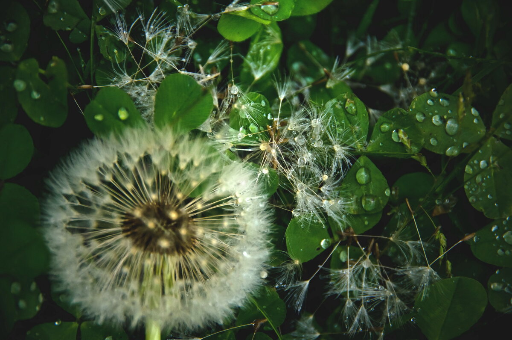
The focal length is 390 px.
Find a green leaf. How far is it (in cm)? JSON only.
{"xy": [446, 122], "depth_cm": 8.4}
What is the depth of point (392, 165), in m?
0.094
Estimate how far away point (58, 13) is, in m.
0.080
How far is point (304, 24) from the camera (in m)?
0.093
